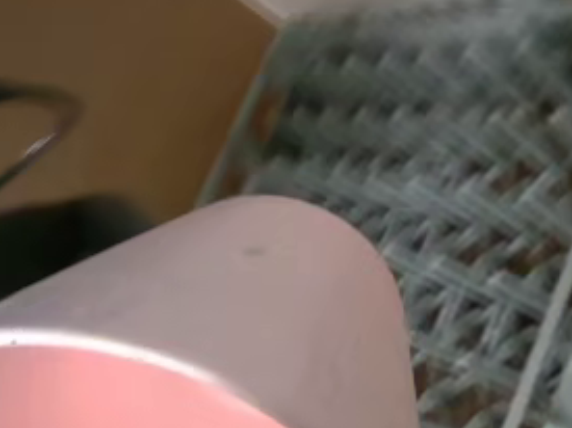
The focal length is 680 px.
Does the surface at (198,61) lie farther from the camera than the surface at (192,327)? Yes
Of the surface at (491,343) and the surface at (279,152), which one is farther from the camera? The surface at (279,152)
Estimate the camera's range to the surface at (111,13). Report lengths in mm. Approximately 881 mm
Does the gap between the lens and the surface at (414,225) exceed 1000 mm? No
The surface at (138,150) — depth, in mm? Approximately 912 mm
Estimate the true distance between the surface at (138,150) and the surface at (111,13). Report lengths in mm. Approximately 166 mm
